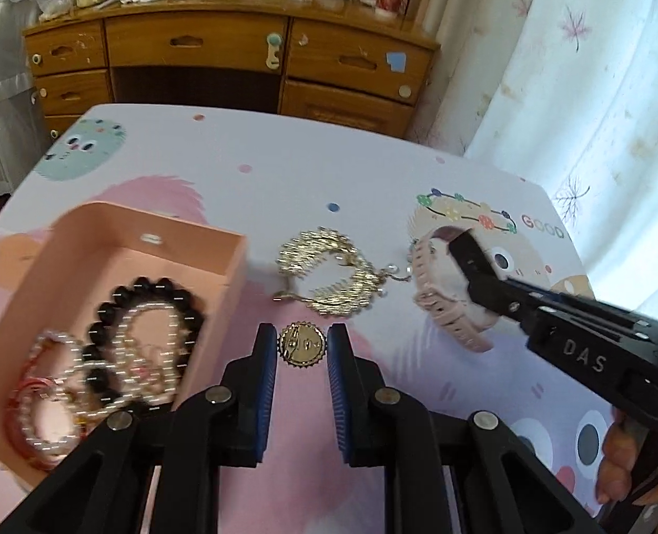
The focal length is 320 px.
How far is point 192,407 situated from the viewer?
0.215 feet

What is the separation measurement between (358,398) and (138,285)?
16.6 centimetres

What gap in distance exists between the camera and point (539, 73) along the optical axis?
12.79 inches

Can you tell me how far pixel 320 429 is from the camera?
0.562 feet

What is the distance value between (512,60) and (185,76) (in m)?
0.750

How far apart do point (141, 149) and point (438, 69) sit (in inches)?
26.55

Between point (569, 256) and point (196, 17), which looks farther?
point (196, 17)

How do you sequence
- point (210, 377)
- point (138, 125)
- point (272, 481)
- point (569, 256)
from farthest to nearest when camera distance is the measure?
point (569, 256), point (138, 125), point (210, 377), point (272, 481)

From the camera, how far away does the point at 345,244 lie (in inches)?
9.71

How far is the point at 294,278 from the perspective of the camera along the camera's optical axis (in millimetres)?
226

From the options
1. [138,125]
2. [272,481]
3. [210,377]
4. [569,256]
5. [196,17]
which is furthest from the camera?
[196,17]

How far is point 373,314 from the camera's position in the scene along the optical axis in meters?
0.224

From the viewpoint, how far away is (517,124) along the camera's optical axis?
39.4cm

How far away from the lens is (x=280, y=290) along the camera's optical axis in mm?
218

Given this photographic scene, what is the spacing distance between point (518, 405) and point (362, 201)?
0.221 m

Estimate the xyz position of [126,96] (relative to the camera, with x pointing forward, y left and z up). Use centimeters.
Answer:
(70.8, 57.8, 49.6)

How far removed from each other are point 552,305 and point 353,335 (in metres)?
0.128

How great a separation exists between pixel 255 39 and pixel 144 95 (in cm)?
39.6

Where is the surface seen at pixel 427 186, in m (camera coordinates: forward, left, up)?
(0.327, -0.106, 0.084)

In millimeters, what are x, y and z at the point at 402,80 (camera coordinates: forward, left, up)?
(663, -183, 437)

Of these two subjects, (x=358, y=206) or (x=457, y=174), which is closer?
(x=358, y=206)

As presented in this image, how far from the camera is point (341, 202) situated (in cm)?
28.2

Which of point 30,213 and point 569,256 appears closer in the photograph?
point 30,213
